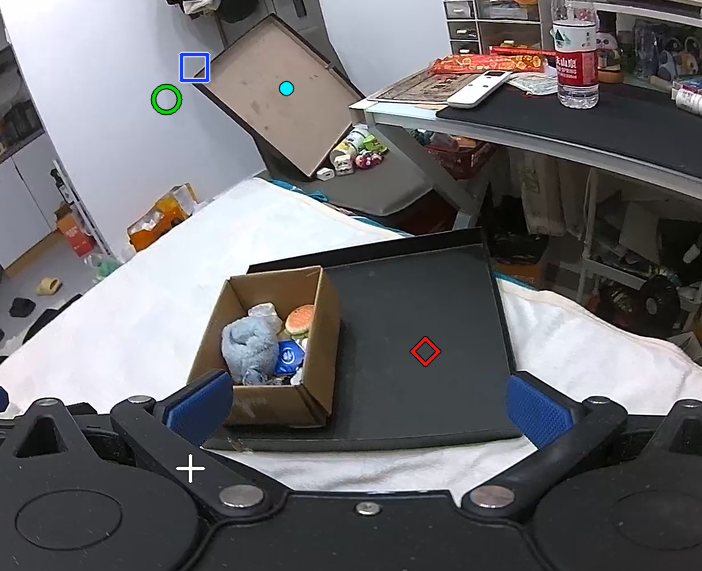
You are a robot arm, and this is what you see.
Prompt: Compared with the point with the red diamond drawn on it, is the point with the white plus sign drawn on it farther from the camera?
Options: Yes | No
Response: No

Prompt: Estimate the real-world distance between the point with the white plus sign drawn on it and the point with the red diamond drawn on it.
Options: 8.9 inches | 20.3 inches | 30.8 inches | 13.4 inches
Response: 20.3 inches

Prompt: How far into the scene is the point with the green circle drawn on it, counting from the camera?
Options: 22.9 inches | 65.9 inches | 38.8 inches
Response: 65.9 inches

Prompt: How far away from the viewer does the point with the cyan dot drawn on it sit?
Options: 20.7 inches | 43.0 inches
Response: 43.0 inches

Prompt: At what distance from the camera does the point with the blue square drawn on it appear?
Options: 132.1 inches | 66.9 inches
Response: 66.9 inches

